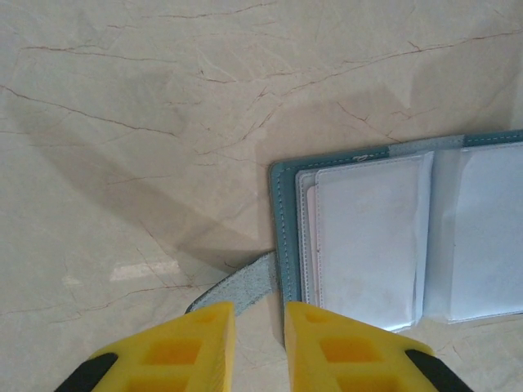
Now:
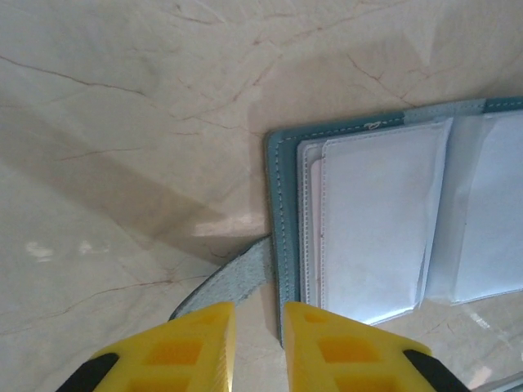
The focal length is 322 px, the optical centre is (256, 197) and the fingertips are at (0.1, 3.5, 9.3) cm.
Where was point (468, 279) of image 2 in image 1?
[463, 299]
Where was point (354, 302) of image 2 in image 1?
[352, 313]
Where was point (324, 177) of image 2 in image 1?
[318, 200]
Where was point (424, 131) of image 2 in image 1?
[405, 162]
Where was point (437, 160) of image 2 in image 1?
[420, 187]
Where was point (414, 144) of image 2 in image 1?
[397, 174]
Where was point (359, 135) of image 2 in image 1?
[348, 166]
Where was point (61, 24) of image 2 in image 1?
[119, 87]
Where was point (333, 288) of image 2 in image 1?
[331, 299]
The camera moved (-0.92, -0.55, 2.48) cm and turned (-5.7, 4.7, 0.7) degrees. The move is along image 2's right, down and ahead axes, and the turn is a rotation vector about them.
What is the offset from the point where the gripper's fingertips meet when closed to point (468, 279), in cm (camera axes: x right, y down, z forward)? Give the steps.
Same point in image 1: (463, 299)
Lens distortion: small
Corrected for the turn = (463, 299) rotated by (5.7, -4.7, -0.7) degrees = (424, 259)
Disparity in x = 424 − 468 = -44 px
Pixels from centre = 424 − 256 = 168 px
Depth = (focal length × move right − pixels from centre × move ahead) / disparity = (322 × (-0.92) − 168 × 2.48) / (-44) = (-296.24 − 416.64) / (-44) = -712.88 / (-44) = 16.2 cm
Right of the camera ≈ 10.8 cm
Down from the camera ≈ 4.2 cm
Offset = (right, down, depth) − fingertips = (10.8, 4.2, 16.2) − (0.1, 3.5, 9.3) = (10.7, 0.7, 6.9) cm
Would the fingertips close on that exact spot? no
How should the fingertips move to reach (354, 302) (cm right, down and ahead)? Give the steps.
Same point in image 1: (352, 313)
Lens distortion: small
Corrected for the turn = (352, 313) rotated by (5.7, -4.7, -0.7) degrees = (323, 275)
Disparity in x = 323 − 354 = -31 px
Pixels from centre = 323 − 256 = 67 px
Depth = (focal length × move right − pixels from centre × move ahead) / disparity = (322 × (-0.92) − 67 × 2.48) / (-31) = (-296.24 − 166.16) / (-31) = -462.4 / (-31) = 14.9 cm
Right of the camera = (x − centre x) × depth / focal length = (354 − 256) × 14.9 / 322 = 4.5 cm
Down from the camera = (y − centre y) × depth / focal length = (302 − 197) × 14.9 / 322 = 4.9 cm
Offset = (right, down, depth) − fingertips = (4.5, 4.9, 14.9) − (0.1, 3.5, 9.3) = (4.4, 1.4, 5.6) cm
Would the fingertips close on that exact spot? no
